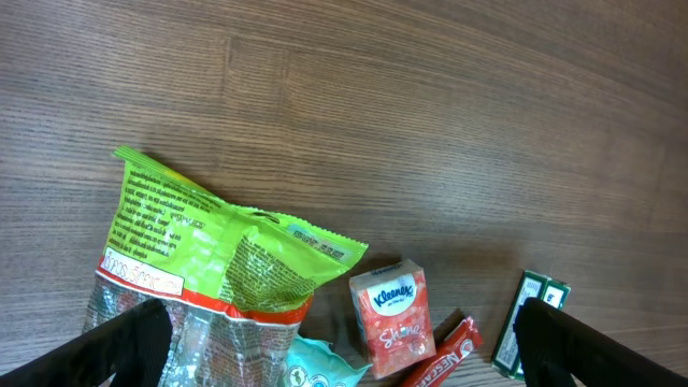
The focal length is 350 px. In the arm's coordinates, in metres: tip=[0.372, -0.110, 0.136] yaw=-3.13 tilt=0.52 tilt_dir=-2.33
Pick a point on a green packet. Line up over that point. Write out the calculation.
Green packet: at (238, 259)
Where the gripper would land: (272, 237)
Error right in the image ≈ -0.019 m
Error up in the image ≈ -0.010 m
Image right, in the arm's axes = (cos(yaw), sin(yaw)) = (cos(-3.13), sin(-3.13)) = (-1.000, -0.012)
Image up, in the arm's axes = (-sin(yaw), cos(yaw)) = (0.012, -1.000)
Move = error right · image right + error up · image up = -0.019 · (-1.000, -0.012) + (-0.010) · (0.012, -1.000) = (0.019, 0.010) m
Target = tip + move = (0.372, -0.110) + (0.019, 0.010) = (0.391, -0.100) m
Distance to move = √(0.019² + 0.010²) = 0.021 m
Lined up to begin with (within 0.02 m)? 0.021 ≥ 0.02, so no
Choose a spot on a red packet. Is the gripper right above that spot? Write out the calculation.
Red packet: at (388, 289)
Where the gripper would land: (272, 237)
Error right in the image ≈ 0.081 m
Error up in the image ≈ -0.046 m
Image right, in the arm's axes = (cos(yaw), sin(yaw)) = (cos(-3.13), sin(-3.13)) = (-1.000, -0.012)
Image up, in the arm's axes = (-sin(yaw), cos(yaw)) = (0.012, -1.000)
Move = error right · image right + error up · image up = 0.081 · (-1.000, -0.012) + (-0.046) · (0.012, -1.000) = (-0.082, 0.045) m
Target = tip + move = (0.372, -0.110) + (-0.082, 0.045) = (0.290, -0.065) m
Distance to move = √((-0.082)² + 0.045²) = 0.094 m
Lined up (within 0.02 m)? 0.094 ≥ 0.02, so no
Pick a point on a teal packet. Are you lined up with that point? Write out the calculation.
Teal packet: at (316, 369)
Where the gripper would land: (272, 237)
Error right in the image ≈ 0.031 m
Error up in the image ≈ -0.095 m
Image right, in the arm's axes = (cos(yaw), sin(yaw)) = (cos(-3.13), sin(-3.13)) = (-1.000, -0.012)
Image up, in the arm's axes = (-sin(yaw), cos(yaw)) = (0.012, -1.000)
Move = error right · image right + error up · image up = 0.031 · (-1.000, -0.012) + (-0.095) · (0.012, -1.000) = (-0.032, 0.095) m
Target = tip + move = (0.372, -0.110) + (-0.032, 0.095) = (0.340, -0.015) m
Distance to move = √((-0.032)² + 0.095²) = 0.100 m
Lined up (within 0.02 m)? 0.100 ≥ 0.02, so no
